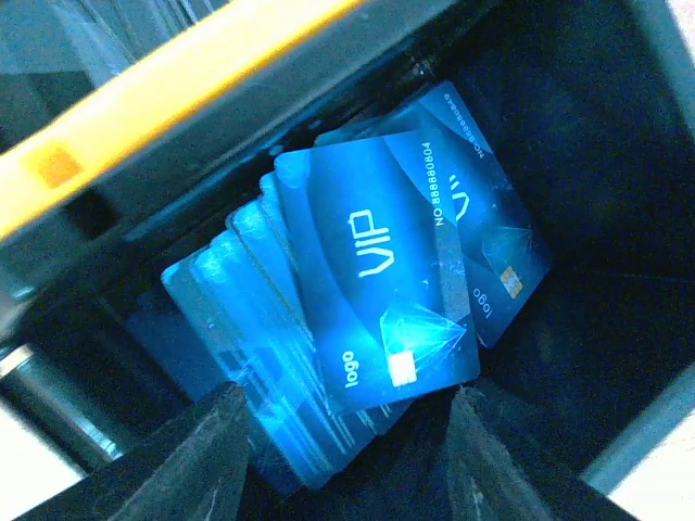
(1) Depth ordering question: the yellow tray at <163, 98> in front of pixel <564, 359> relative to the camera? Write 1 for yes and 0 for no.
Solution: 1
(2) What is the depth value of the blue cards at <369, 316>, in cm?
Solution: It's 13.7 cm away.
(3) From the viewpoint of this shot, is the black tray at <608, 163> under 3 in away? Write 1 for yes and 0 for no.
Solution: 0
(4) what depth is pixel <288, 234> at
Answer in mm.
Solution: I'd say 131 mm.
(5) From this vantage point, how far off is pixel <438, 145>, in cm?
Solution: That's 13.8 cm.
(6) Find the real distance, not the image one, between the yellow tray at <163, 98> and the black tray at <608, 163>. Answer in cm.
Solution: Best guess: 12.3 cm.
